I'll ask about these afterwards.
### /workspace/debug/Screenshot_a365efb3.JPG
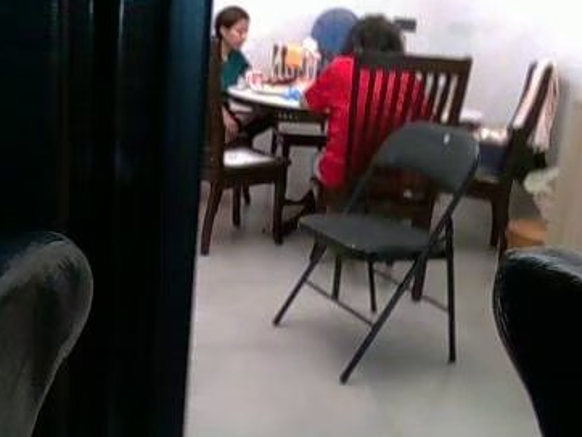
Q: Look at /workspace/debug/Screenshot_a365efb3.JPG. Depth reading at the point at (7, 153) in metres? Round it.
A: 0.13 metres
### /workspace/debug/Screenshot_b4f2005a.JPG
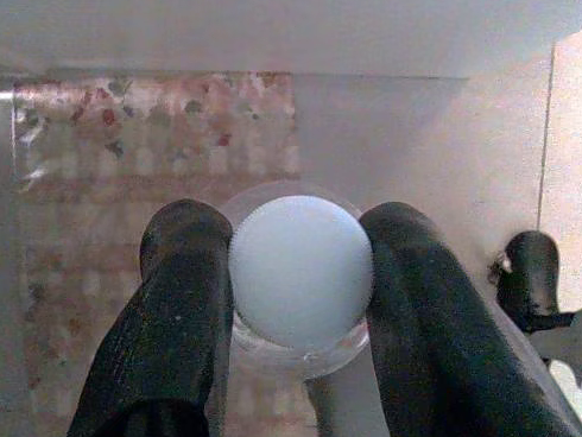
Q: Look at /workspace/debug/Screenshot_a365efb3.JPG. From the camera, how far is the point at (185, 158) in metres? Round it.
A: 0.16 metres
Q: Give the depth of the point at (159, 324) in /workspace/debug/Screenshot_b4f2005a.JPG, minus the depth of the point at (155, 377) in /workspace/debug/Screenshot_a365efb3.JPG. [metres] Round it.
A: -0.12 metres
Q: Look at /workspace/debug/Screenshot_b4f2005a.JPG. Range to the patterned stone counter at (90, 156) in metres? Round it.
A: 0.65 metres
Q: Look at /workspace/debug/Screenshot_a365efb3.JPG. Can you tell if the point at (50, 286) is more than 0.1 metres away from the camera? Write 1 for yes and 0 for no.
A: 0
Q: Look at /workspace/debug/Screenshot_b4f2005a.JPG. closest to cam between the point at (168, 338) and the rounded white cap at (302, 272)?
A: the point at (168, 338)
